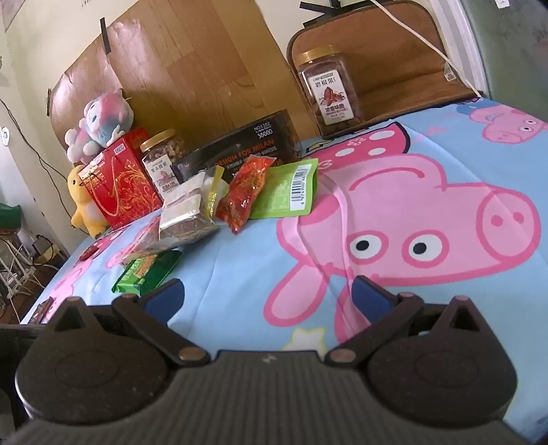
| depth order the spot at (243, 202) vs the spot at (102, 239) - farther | the spot at (102, 239) |
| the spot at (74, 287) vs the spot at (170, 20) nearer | the spot at (74, 287) |
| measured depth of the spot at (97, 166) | 0.496 m |
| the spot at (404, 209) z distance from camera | 0.180 m |
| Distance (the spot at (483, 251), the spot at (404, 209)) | 0.076 m |
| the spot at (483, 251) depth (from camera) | 0.114 m |
